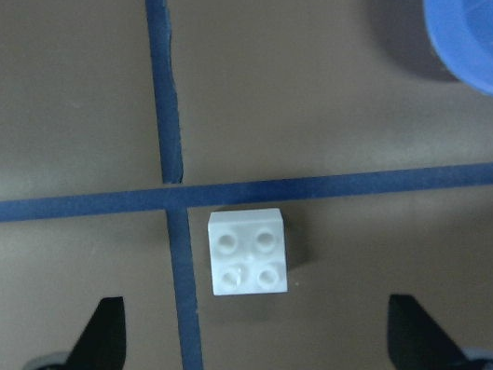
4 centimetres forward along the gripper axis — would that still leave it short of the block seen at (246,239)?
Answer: no
